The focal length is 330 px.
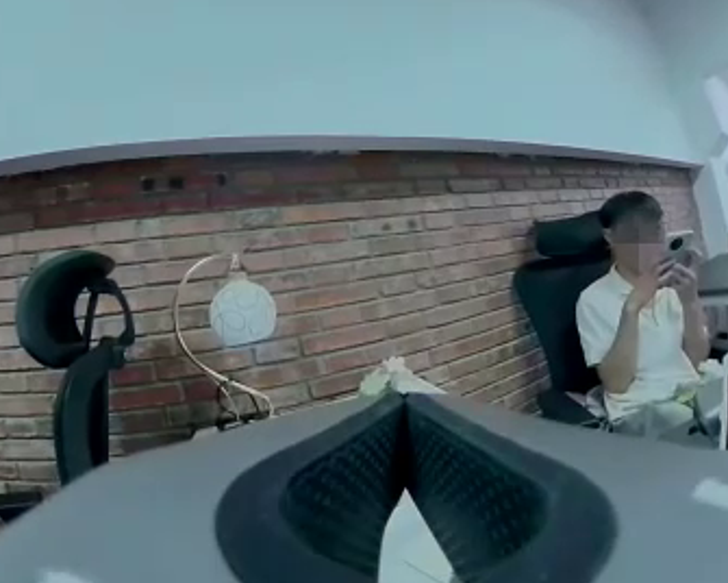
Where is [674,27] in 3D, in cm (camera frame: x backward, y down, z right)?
(-140.3, -206.3, 249.8)

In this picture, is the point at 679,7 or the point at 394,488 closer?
the point at 394,488

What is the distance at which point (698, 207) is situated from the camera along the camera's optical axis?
5.621 ft

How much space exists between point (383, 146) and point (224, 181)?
18.28 inches

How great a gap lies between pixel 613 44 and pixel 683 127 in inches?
36.20

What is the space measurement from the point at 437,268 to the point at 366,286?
246mm

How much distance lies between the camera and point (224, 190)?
844 mm

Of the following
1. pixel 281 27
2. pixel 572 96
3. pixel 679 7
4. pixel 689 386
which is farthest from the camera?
pixel 679 7

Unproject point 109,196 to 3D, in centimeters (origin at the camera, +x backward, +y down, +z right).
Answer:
(-75.2, -22.3, -68.5)

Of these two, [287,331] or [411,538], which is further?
[287,331]

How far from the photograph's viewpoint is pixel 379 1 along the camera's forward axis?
0.842 metres

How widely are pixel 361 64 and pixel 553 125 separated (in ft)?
2.612

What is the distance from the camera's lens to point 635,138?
49.74 inches

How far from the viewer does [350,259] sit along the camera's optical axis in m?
0.944

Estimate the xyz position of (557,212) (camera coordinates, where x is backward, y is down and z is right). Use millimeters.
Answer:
(-1213, -320, 819)

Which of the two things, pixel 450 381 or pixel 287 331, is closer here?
pixel 287 331

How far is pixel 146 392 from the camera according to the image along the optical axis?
0.780 metres

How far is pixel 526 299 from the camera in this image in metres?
1.078

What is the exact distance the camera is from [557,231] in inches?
41.54

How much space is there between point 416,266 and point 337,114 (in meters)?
0.505

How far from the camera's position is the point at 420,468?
0.106 m

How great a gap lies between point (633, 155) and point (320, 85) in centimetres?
159.9

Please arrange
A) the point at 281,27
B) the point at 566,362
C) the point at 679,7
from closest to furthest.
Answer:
the point at 281,27, the point at 566,362, the point at 679,7
